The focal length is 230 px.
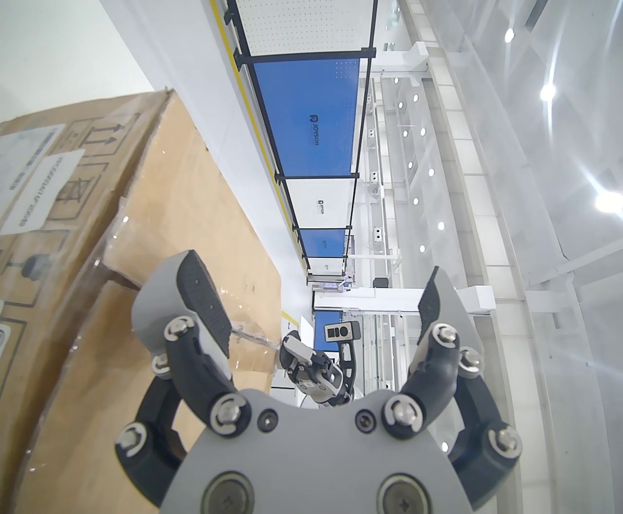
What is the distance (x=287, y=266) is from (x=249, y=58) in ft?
9.755

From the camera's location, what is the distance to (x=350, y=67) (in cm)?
193.1

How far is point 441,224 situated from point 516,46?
3700 millimetres

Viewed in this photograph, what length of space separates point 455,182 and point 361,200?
100.28 inches

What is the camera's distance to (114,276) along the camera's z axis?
97 millimetres

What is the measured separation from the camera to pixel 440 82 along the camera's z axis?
537.4cm

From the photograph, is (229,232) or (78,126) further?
(229,232)

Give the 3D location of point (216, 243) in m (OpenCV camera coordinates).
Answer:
(-0.081, -0.011, 0.183)

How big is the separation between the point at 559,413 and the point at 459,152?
212.35 inches

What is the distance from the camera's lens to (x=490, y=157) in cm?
486.3

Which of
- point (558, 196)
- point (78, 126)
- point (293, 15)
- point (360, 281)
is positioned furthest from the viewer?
point (360, 281)

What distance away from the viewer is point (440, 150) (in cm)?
582.5

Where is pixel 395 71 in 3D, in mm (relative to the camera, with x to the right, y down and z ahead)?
(1993, -4823, 5842)

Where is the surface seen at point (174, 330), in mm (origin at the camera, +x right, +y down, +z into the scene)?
(-48, 24, 75)

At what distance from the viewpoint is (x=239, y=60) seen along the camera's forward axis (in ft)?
6.206

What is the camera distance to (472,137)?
509.9 cm

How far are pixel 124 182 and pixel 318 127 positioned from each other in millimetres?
2723

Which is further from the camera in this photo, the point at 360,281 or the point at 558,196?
the point at 360,281

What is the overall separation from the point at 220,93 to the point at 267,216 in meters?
1.456

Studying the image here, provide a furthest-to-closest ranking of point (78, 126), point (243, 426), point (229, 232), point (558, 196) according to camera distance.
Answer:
point (558, 196) → point (229, 232) → point (78, 126) → point (243, 426)

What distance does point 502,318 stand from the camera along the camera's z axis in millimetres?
4367

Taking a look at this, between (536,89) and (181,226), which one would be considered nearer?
(181,226)

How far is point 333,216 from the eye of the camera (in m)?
3.964
